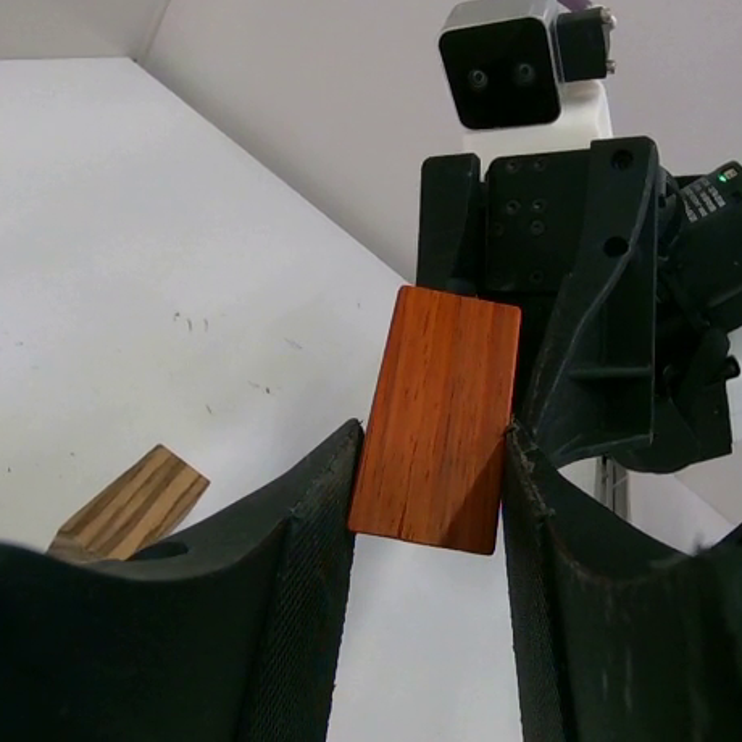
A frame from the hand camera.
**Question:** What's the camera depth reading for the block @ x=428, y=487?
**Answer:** 0.131 m

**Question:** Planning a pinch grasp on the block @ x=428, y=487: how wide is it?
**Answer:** 0.028 m

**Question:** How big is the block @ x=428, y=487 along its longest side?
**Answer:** 0.056 m

